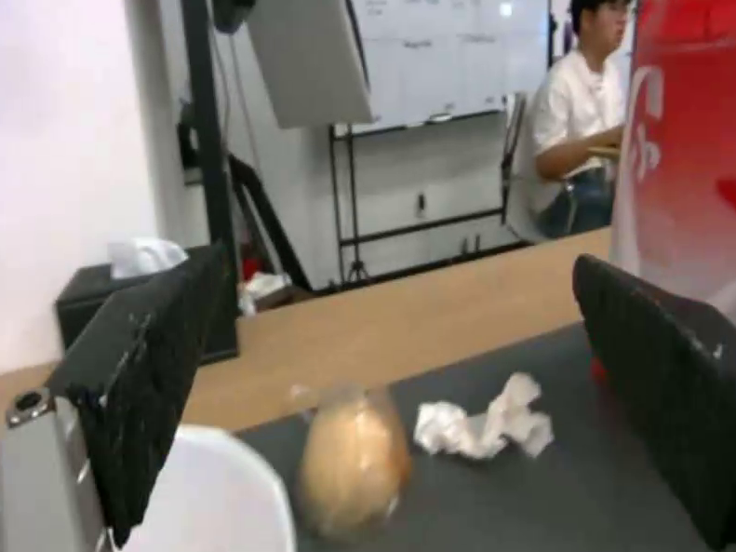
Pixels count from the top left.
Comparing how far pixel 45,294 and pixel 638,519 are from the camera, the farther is pixel 45,294.
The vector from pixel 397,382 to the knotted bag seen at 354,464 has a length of 6.9 inches.
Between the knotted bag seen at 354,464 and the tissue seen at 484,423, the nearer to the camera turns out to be the knotted bag.
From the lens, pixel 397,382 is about 19.5 inches away.
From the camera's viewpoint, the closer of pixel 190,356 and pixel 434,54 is pixel 190,356.
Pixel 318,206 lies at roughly 119.1 inches from the camera.
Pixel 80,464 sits 2.8 inches from the camera.
